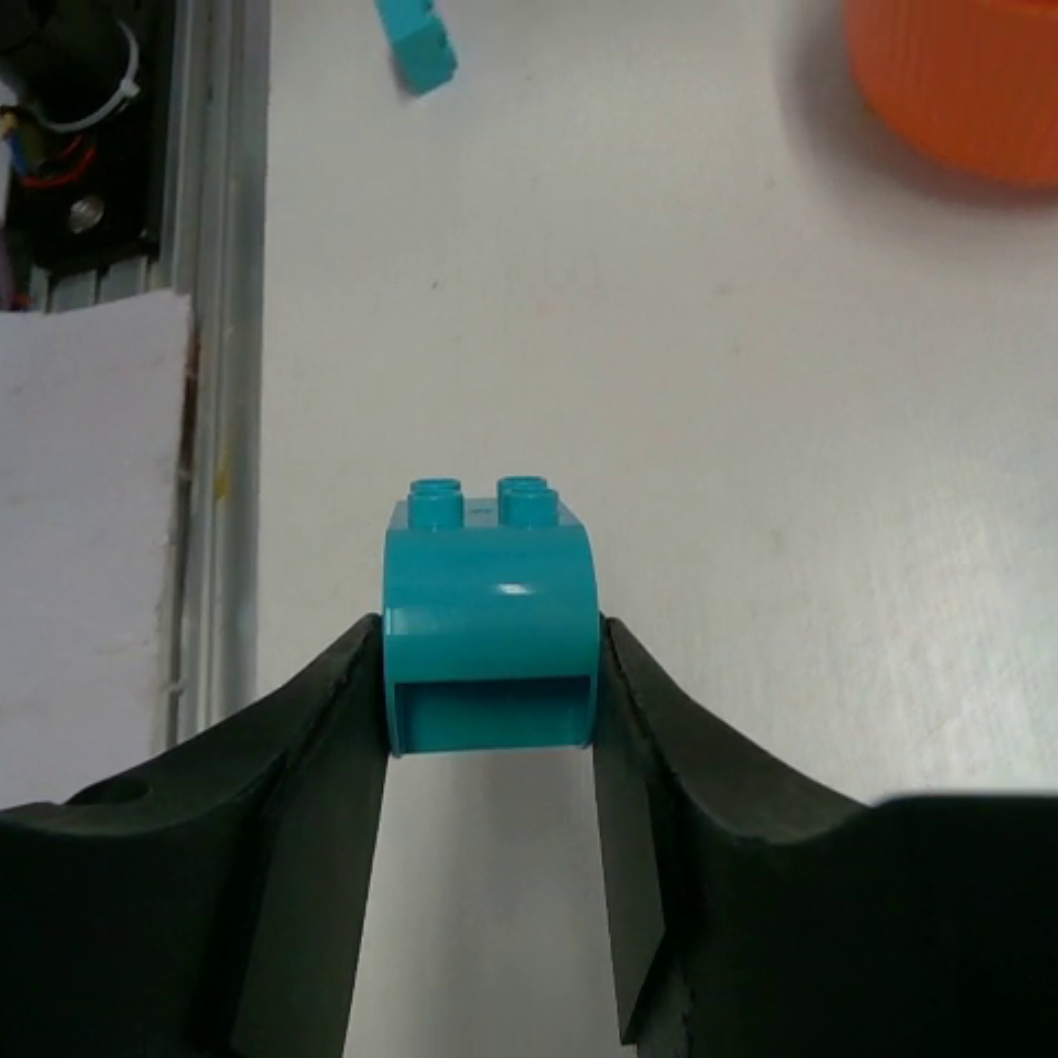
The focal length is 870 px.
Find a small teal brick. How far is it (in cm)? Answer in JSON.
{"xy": [490, 578], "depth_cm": 12.8}
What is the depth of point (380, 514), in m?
0.351
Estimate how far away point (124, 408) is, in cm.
39.9
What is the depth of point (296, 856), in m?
0.083
